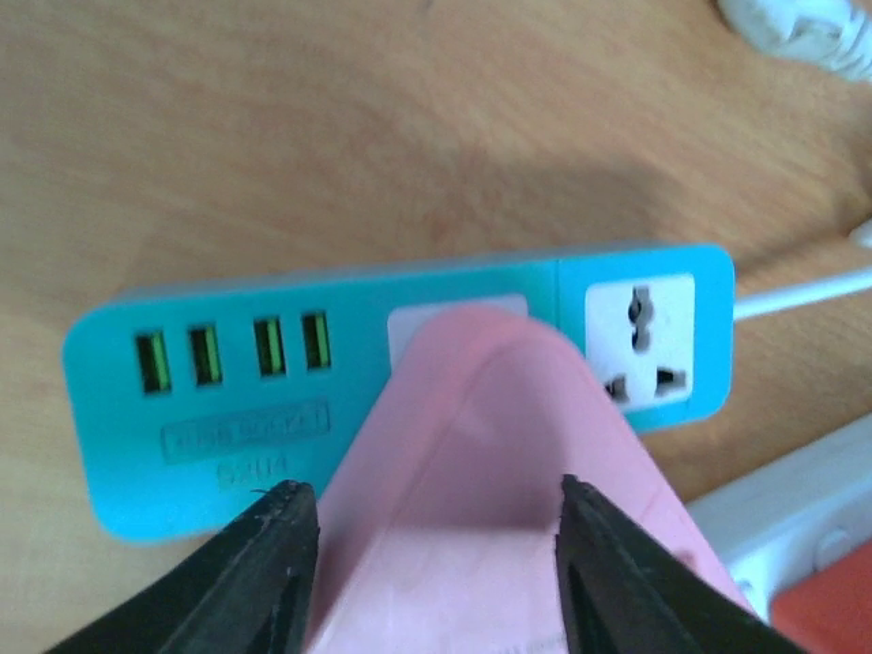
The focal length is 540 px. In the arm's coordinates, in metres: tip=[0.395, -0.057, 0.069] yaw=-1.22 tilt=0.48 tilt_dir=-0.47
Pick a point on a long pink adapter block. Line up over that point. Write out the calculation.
Long pink adapter block: at (440, 503)
Spot straight below the gripper: (435, 512)
Error right in the image ≈ 0.000 m
Error up in the image ≈ 0.002 m
Image right, in the arm's axes = (cos(yaw), sin(yaw)) = (cos(-1.22), sin(-1.22)) = (0.344, -0.939)
Image up, in the arm's axes = (-sin(yaw), cos(yaw)) = (0.939, 0.344)
Move = error right * image right + error up * image up = 0.000 * (0.344, -0.939) + 0.002 * (0.939, 0.344) = (0.002, 0.001) m
Goal = tip + move = (0.395, -0.057) + (0.002, 0.001) = (0.397, -0.056) m
Distance to move = sqrt(0.002^2 + 0.001^2) = 0.002 m
Lined up before moving (within 0.02 m)? 0.002 < 0.02, so yes
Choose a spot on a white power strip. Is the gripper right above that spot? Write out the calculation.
White power strip: at (785, 521)
Spot straight below the gripper: (435, 512)
Error right in the image ≈ 0.128 m
Error up in the image ≈ -0.037 m
Image right, in the arm's axes = (cos(yaw), sin(yaw)) = (cos(-1.22), sin(-1.22)) = (0.344, -0.939)
Image up, in the arm's axes = (-sin(yaw), cos(yaw)) = (0.939, 0.344)
Move = error right * image right + error up * image up = 0.128 * (0.344, -0.939) + (-0.037) * (0.939, 0.344) = (0.009, -0.133) m
Goal = tip + move = (0.395, -0.057) + (0.009, -0.133) = (0.404, -0.190) m
Distance to move = sqrt(0.009^2 + (-0.133)^2) = 0.133 m
Lined up (within 0.02 m)? 0.133 >= 0.02, so no
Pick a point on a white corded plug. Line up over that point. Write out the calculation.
White corded plug: at (822, 33)
Spot straight below the gripper: (435, 512)
Error right in the image ≈ 0.121 m
Error up in the image ≈ 0.106 m
Image right, in the arm's axes = (cos(yaw), sin(yaw)) = (cos(-1.22), sin(-1.22)) = (0.344, -0.939)
Image up, in the arm's axes = (-sin(yaw), cos(yaw)) = (0.939, 0.344)
Move = error right * image right + error up * image up = 0.121 * (0.344, -0.939) + 0.106 * (0.939, 0.344) = (0.141, -0.077) m
Goal = tip + move = (0.395, -0.057) + (0.141, -0.077) = (0.536, -0.134) m
Distance to move = sqrt(0.141^2 + (-0.077)^2) = 0.161 m
Lined up before moving (within 0.02 m)? 0.161 >= 0.02, so no
